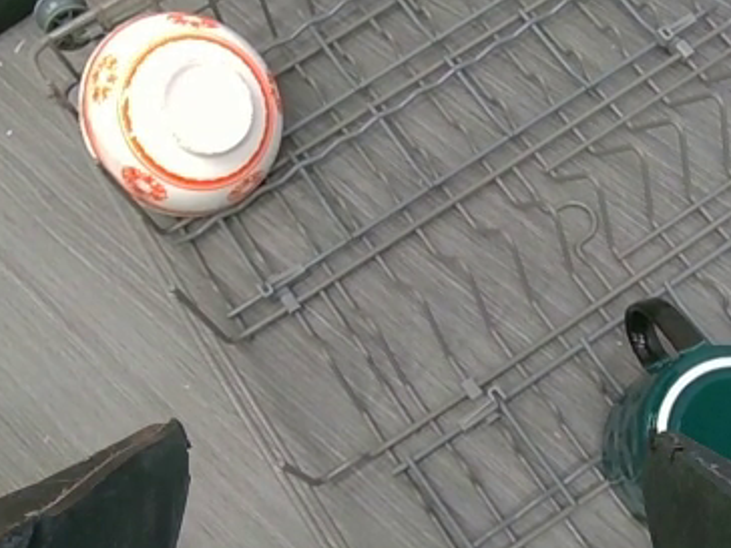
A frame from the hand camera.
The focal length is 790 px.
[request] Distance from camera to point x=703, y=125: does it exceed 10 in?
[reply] yes
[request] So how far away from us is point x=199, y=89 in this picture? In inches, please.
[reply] 16.5 in
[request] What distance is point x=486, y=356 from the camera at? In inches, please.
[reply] 17.4 in
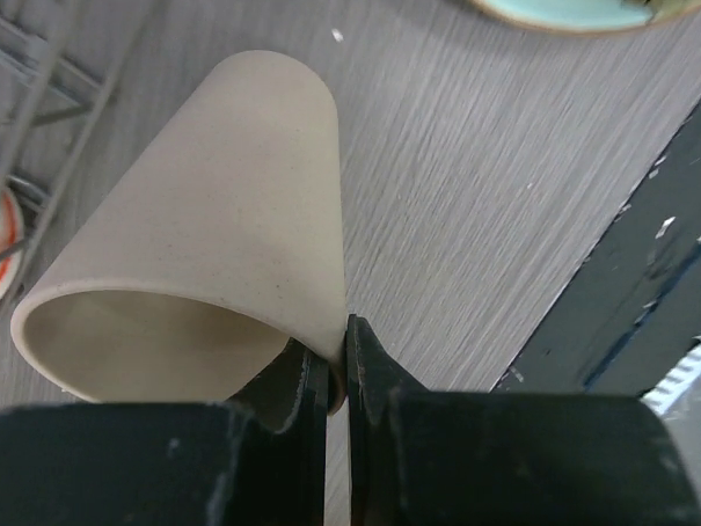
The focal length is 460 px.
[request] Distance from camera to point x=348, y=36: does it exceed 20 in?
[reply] no
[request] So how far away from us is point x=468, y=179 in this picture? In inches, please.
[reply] 10.3 in
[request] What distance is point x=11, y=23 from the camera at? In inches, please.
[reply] 8.8 in
